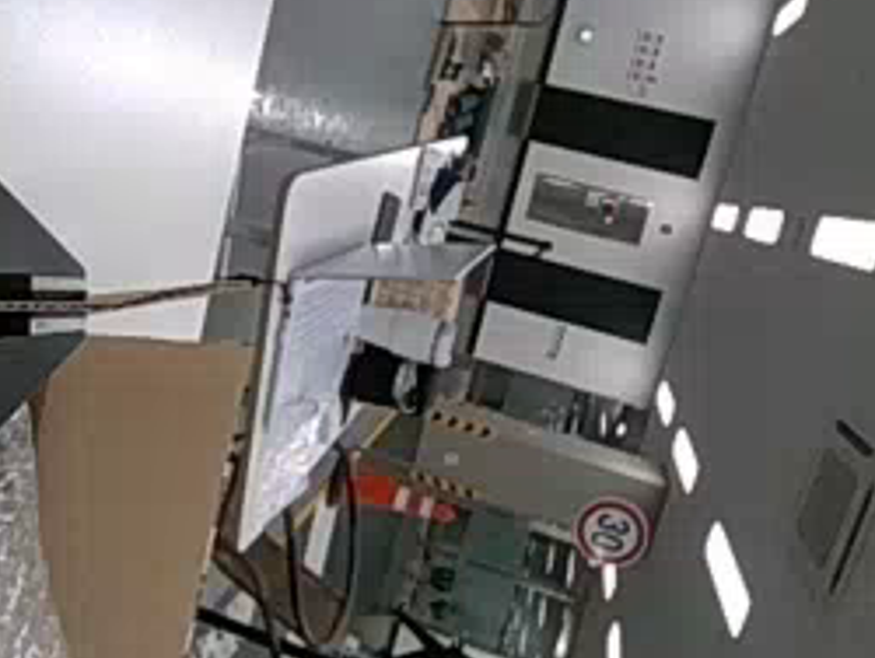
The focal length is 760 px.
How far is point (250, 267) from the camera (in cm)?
271.2
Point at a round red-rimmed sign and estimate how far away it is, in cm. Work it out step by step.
Location: (614, 526)
Edge pixels: (575, 532), (649, 532)
Size in the image = 649 - 575 = 74 px
Real size ≈ 45.4 cm
Depth = focal length * real size / size in the image = 760 * 45.4 / 74 = 466.3 cm
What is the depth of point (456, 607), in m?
12.050
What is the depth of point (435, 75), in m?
4.389
